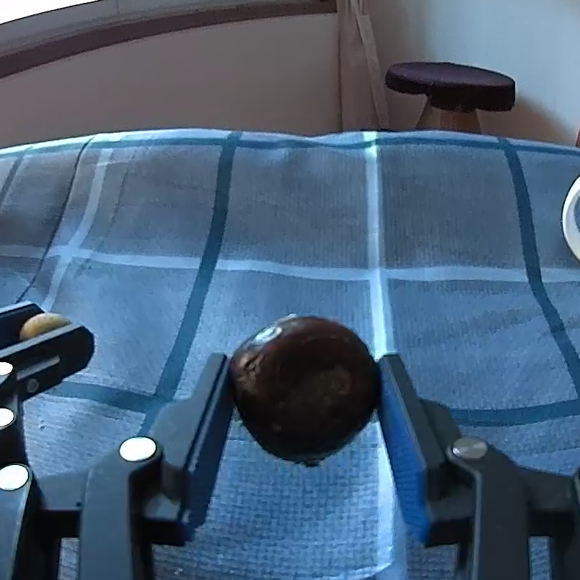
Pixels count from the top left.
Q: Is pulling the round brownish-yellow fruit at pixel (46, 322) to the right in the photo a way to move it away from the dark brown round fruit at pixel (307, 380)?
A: No.
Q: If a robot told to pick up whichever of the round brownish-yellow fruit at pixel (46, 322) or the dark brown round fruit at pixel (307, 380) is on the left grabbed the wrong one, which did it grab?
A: The dark brown round fruit.
